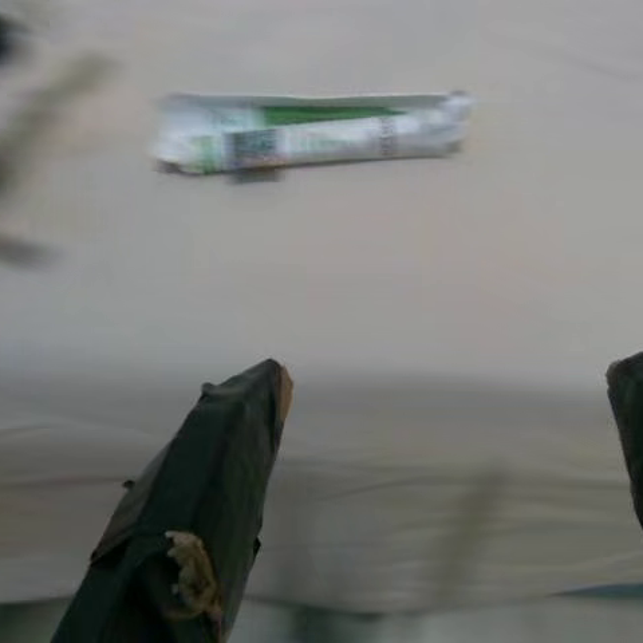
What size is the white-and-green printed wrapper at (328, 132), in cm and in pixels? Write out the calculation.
Actual size ≈ 14.4 cm
Edges: (158, 134), (464, 132)
Size in the image = sqrt((464 - 158)^2 + (134 - 132)^2) = 306 px
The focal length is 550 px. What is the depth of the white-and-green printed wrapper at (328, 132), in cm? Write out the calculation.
Distance from the camera = focal length * actual size / size in the image = 550 * 14.4 / 306 = 25.9 cm
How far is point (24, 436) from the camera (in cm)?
20.7
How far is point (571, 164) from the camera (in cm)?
26.3
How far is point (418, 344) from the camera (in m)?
0.203
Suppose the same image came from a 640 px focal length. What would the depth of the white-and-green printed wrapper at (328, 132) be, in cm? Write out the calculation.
Distance from the camera = focal length * actual size / size in the image = 640 * 14.4 / 306 = 30.1 cm
